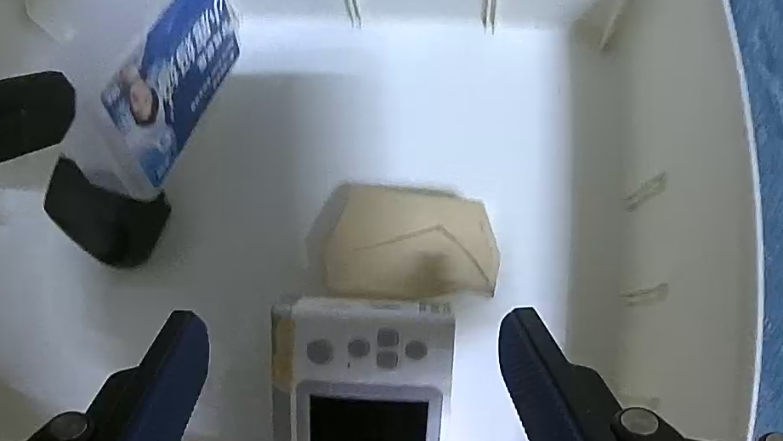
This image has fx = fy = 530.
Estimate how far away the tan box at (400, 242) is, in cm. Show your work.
Real span ≈ 6.0 cm
Edge pixels: (319, 241), (496, 245)
Span in the image = √((496 - 319)² + (245 - 241)²) = 177 px
Distance from the camera = focal length × real span / span in the image = 530 × 6.0 / 177 = 18.0 cm
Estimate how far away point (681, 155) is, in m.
0.143
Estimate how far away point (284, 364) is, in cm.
15.1
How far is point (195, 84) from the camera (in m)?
0.196
